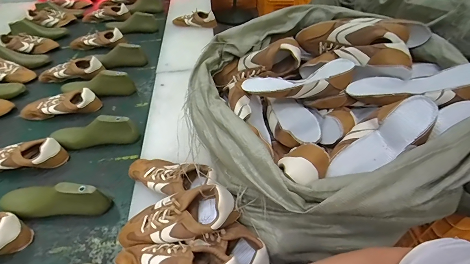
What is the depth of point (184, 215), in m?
0.543
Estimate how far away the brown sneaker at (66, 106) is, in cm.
100.4
